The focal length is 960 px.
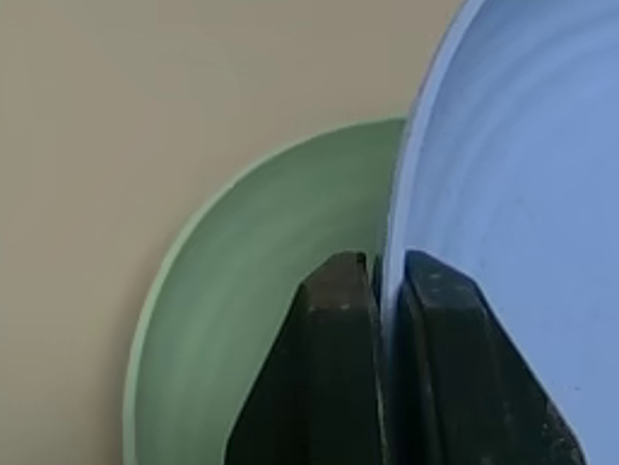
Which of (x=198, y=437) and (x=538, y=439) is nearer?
(x=538, y=439)

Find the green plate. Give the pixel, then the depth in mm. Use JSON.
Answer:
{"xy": [239, 338], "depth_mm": 214}

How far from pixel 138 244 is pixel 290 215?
38mm

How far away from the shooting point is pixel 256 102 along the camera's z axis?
0.896 feet

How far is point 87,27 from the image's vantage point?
273 mm

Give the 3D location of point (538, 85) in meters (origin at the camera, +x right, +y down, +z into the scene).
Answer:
(0.039, -0.025, 0.160)

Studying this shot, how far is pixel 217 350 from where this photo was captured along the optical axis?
0.688 feet

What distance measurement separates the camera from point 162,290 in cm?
19.9

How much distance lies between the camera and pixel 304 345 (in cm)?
10.0

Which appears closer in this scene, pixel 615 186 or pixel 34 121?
pixel 615 186

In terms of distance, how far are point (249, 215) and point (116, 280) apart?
3.5 centimetres

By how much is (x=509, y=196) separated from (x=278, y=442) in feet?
0.262

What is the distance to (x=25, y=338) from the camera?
0.206 m

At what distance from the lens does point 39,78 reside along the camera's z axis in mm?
255

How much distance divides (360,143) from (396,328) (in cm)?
14.5

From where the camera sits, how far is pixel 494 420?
0.089m

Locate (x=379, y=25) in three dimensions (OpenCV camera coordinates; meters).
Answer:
(0.023, -0.069, 0.314)

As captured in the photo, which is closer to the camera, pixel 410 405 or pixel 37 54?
pixel 410 405
